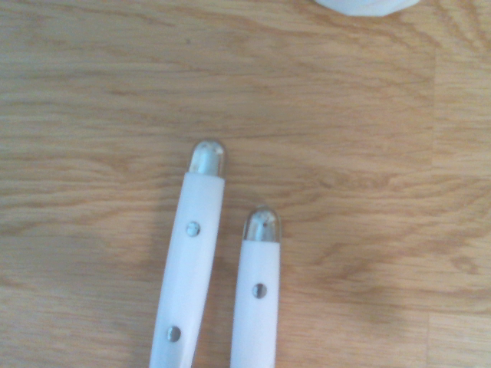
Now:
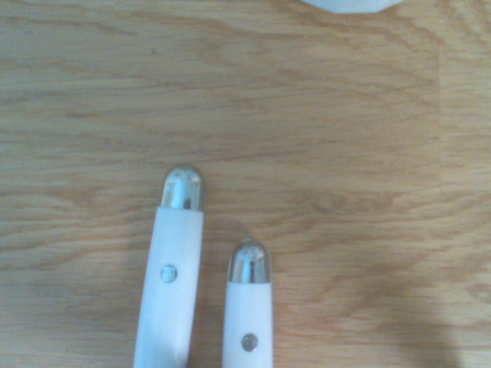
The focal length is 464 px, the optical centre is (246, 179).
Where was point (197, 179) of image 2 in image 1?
[221, 151]
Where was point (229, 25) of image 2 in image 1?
[253, 22]
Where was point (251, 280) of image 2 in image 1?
[263, 239]
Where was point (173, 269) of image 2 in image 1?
[197, 225]
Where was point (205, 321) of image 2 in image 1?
[220, 276]
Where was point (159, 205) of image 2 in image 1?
[188, 171]
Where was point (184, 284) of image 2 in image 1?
[205, 238]
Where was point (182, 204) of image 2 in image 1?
[207, 170]
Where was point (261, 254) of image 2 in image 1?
[272, 219]
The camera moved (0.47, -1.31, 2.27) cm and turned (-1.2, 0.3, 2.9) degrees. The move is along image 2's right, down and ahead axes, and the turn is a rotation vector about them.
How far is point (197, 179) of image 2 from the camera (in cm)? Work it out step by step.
Match in image 1: (221, 151)
Lens distortion: small
With the camera's turn undone = (221, 151) rotated by (1.2, -0.3, -2.9) degrees = (217, 143)
Shift in y = 143 - 179 = -36 px
Pixels from centre = 143 - 179 = -36 px
Depth = (focal length · move down - pixels from centre · move ahead) / shift = (464 · (-1.31) - (-36) · 2.27) / (-36) = (-607.84 - (-81.72)) / (-36) = -526.12 / (-36) = 14.6 cm
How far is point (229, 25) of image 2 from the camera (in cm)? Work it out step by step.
Match in image 1: (253, 22)
Lens distortion: small
With the camera's turn undone = (253, 22) rotated by (1.2, -0.3, -2.9) degrees = (242, 11)
Shift in y = 11 - 25 = -14 px
Pixels from centre = 11 - 179 = -168 px
Depth = (focal length · move down - pixels from centre · move ahead) / shift = (464 · (-1.31) - (-168) · 2.27) / (-14) = (-607.84 - (-381.36)) / (-14) = -226.48 / (-14) = 16.2 cm
